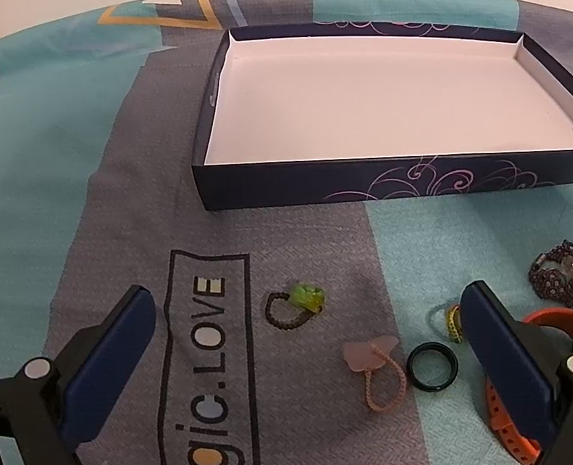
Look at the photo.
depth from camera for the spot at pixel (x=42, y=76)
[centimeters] The camera is 33.9 cm from the spot at pixel (x=42, y=76).
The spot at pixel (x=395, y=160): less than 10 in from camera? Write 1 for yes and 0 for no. 1
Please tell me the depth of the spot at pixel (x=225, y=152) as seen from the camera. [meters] Approximately 0.232 m.
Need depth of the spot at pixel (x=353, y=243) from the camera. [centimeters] I'd say 18.8 cm.
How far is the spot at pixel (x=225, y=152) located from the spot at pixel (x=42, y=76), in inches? Roughly 11.4 in.
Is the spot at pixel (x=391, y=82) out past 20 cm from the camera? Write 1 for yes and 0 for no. 1
